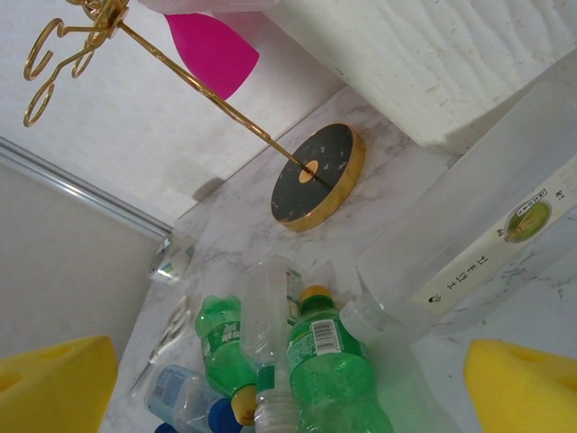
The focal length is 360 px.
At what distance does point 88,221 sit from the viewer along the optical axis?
0.875 metres

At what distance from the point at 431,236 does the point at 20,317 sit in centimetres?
81.6

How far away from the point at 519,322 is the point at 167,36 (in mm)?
570

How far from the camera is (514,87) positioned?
0.229 meters

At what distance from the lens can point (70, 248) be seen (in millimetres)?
823

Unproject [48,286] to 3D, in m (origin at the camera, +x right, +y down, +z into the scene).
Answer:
(-0.520, 0.145, 0.761)

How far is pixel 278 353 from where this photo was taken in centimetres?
29.5

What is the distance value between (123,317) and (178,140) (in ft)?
1.470

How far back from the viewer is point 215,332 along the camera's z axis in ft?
1.194

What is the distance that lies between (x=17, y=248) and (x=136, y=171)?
0.293 m

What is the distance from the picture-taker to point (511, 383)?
0.075 m

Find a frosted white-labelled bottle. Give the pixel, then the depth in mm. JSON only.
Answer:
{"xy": [469, 244], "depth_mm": 208}

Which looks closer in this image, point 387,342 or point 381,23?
point 381,23

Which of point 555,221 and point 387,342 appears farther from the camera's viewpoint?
point 387,342

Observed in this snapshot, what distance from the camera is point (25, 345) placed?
0.696m

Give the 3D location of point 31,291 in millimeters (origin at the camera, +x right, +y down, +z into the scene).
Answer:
(-539, 151, 736)

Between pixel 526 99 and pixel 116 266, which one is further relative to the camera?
pixel 116 266

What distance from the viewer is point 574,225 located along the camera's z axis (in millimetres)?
213
